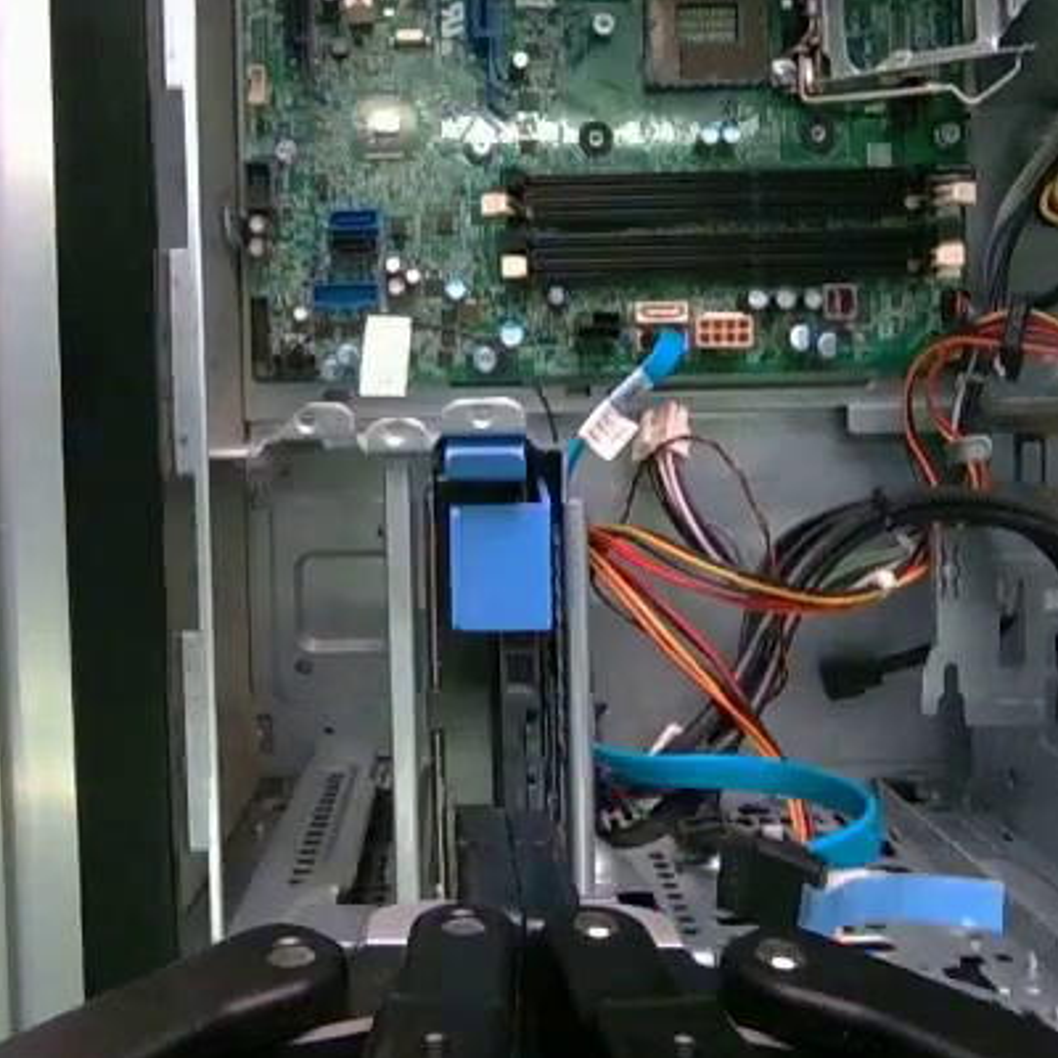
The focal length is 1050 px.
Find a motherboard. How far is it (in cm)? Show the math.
Location: (543, 133)
Opposite edges: (242, 95), (961, 95)
Size in the image = 961 - 242 = 719 px
True size ~ 24.6 cm
Distance from the camera = focal length * true size / size in the image = 1050 * 24.6 / 719 = 35.9 cm
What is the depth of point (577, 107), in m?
0.360
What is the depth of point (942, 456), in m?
0.356
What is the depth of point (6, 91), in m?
0.382
